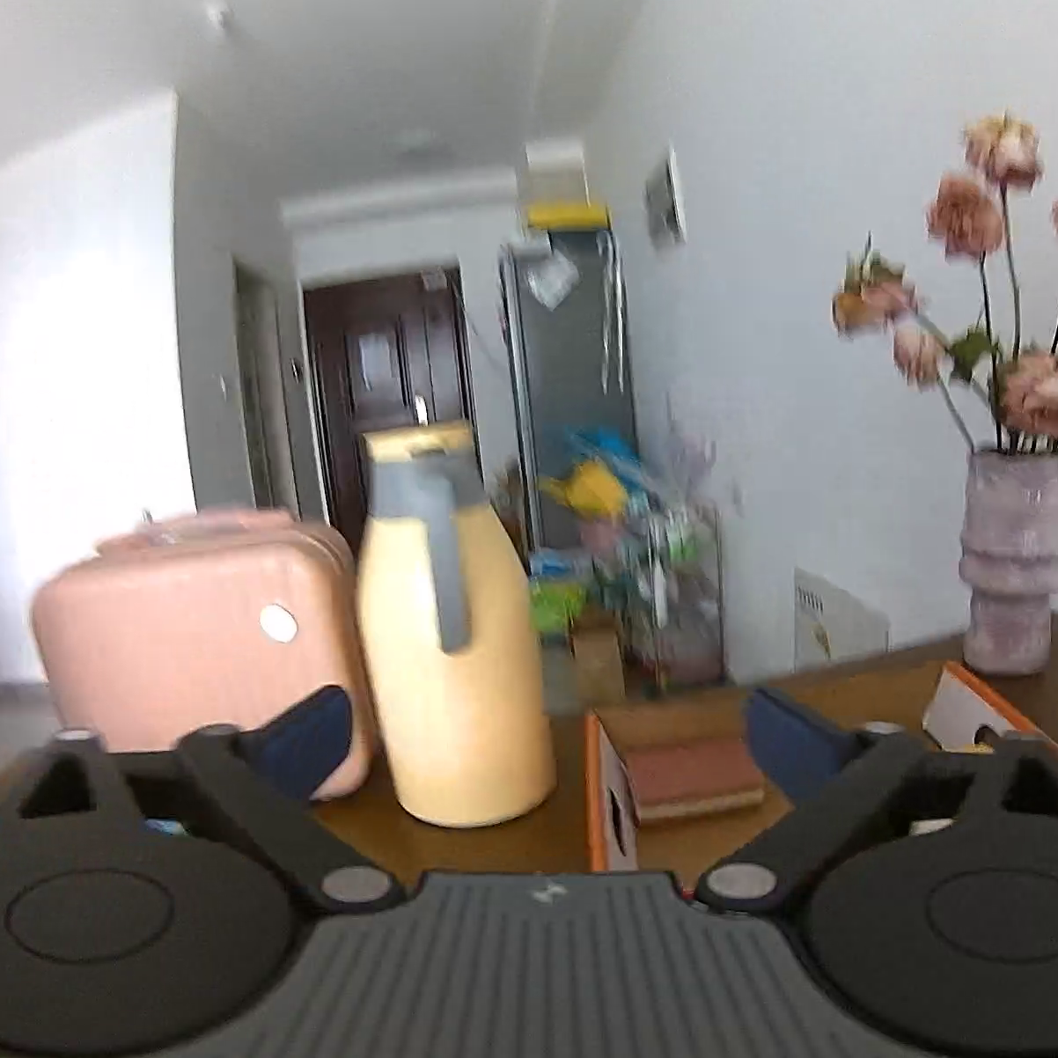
Do you know how wide the yellow jug is?
Roughly 5.0 inches
